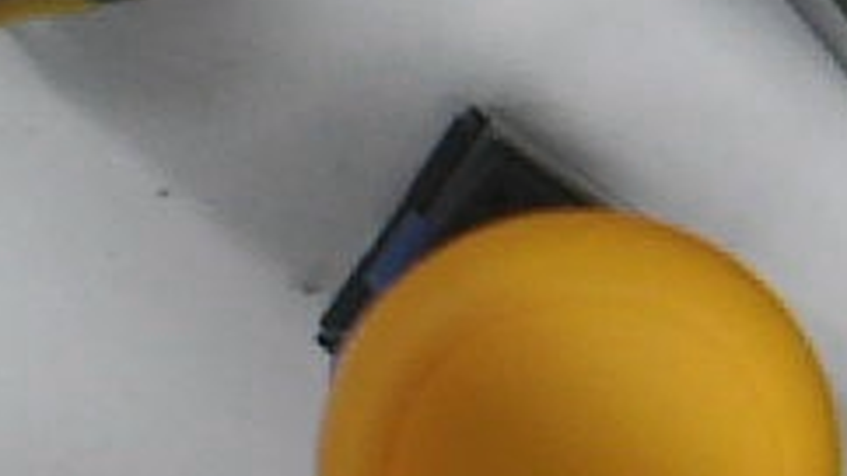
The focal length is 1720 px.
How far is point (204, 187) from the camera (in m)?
0.190
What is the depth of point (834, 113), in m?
0.196
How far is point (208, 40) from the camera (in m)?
0.186
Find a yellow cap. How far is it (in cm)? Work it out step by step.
Position in the image: (579, 446)
Edges: (320, 467), (838, 467)
Size in the image = 838 - 320 = 518 px
Physical size ≈ 3.8 cm
Distance from the camera = focal length × physical size / size in the image = 1720 × 3.8 / 518 = 12.6 cm
